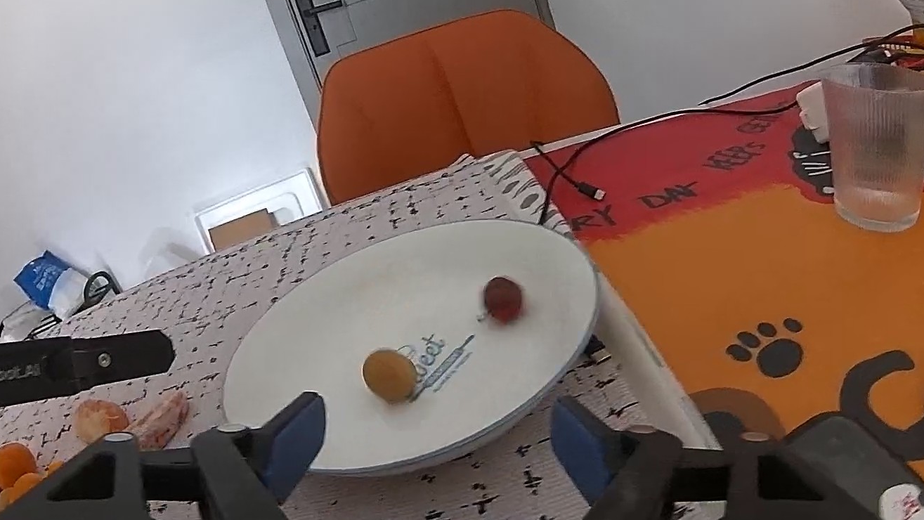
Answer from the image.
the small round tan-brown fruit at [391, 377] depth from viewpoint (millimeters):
260
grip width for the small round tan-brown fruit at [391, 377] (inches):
1.1
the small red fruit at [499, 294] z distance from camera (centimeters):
28.7
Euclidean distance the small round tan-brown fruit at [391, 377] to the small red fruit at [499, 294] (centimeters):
7.5
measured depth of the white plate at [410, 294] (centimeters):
33.7
